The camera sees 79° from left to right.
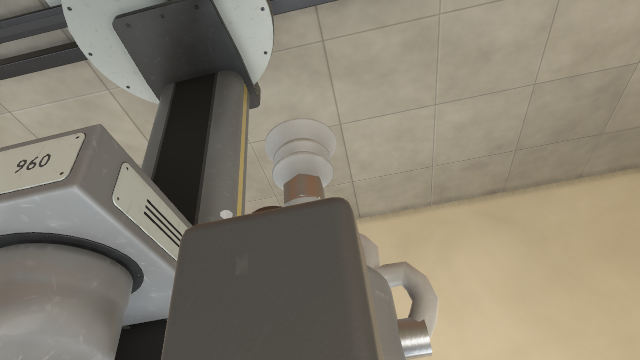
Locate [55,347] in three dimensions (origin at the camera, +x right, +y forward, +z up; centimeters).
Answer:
(-23.2, 34.0, -14.7)

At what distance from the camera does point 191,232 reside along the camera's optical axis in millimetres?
69

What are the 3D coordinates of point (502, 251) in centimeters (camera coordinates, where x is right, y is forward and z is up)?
(79.6, 169.4, -31.2)

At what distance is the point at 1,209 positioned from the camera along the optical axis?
1.095 ft

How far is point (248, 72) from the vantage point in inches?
37.27

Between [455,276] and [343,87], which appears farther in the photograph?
[455,276]

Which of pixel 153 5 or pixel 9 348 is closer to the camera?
pixel 9 348

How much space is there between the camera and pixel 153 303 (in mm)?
505

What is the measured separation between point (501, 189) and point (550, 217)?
23.6 cm

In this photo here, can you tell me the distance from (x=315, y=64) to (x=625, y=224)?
1498mm

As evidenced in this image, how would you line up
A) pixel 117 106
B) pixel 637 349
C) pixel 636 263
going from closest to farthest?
pixel 117 106
pixel 637 349
pixel 636 263

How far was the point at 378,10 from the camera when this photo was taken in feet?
3.661

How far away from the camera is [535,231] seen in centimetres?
172.1

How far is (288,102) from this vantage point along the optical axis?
1.342m

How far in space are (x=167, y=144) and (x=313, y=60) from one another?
60.2cm

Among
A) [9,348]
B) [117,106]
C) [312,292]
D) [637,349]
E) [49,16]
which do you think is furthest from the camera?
[637,349]

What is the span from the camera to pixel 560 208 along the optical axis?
5.792 ft

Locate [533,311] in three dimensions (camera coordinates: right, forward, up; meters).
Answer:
(0.837, 1.521, -0.515)

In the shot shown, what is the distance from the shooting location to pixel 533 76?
4.427 ft

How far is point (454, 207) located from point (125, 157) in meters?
1.711

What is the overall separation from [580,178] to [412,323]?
2.131 metres

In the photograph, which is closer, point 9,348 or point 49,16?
point 9,348

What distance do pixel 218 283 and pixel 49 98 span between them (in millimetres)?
1484
